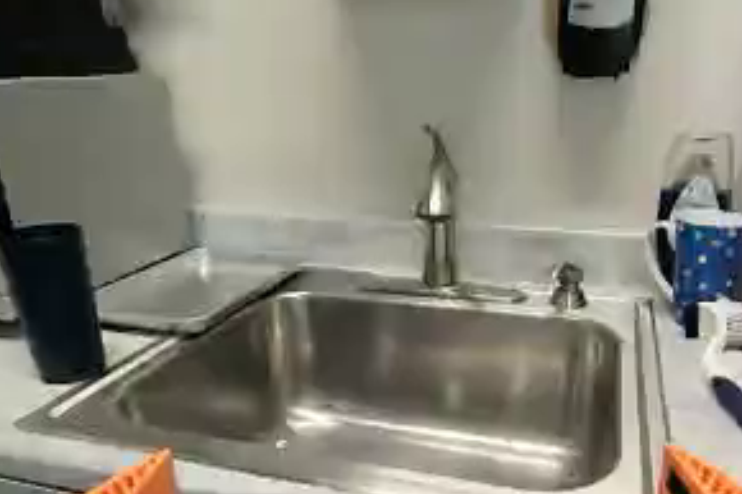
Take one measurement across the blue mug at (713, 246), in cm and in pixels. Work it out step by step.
Physical size ≈ 10.6 cm
Edges: (713, 211), (713, 298)
Apparent size = 298 - 211 = 87 px
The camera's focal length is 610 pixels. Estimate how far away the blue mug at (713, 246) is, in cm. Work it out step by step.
Depth = focal length × physical size / apparent size = 610 × 10.6 / 87 = 74.3 cm
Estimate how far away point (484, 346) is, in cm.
87.7
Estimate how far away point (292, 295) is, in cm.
94.0
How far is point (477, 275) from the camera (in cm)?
98.2
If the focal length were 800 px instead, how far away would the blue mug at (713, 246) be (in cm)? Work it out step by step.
Depth = focal length × physical size / apparent size = 800 × 10.6 / 87 = 97.5 cm
